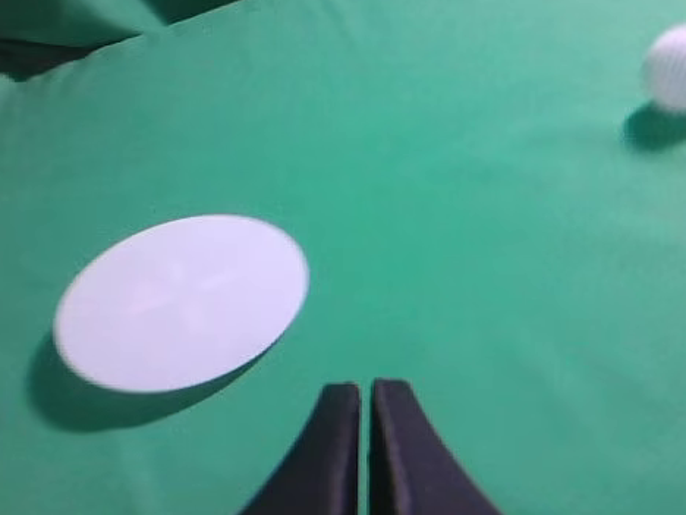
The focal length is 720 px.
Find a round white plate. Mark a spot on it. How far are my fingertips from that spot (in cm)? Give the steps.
Where the fingertips would meet: pixel (368, 437), depth: about 12.0 cm
Round white plate: pixel (186, 300), depth: about 33.9 cm
Ahead = object depth - fingertip depth = 33.9 - 12.0 = 21.9 cm
Right of the fingertips: about -8.1 cm
Down from the fingertips: about -0.7 cm
Total distance = sqrt(ahead^2 + right^2 + down^2) = sqrt(21.9^2 + (-8.1)^2 + (-0.7)^2) = 23.4 cm
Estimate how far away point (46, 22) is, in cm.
63.2
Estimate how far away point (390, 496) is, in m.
0.08
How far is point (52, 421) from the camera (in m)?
0.31
